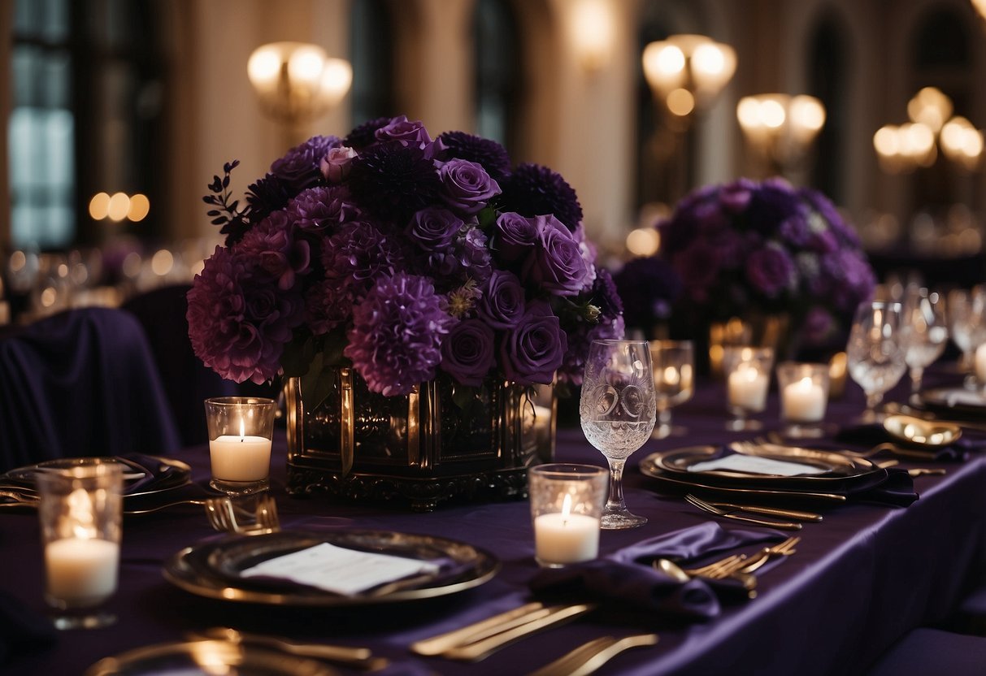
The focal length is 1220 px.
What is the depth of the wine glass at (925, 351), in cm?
246.5
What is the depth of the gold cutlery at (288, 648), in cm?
96.7
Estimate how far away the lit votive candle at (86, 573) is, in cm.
104.3
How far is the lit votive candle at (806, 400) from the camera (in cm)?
220.5
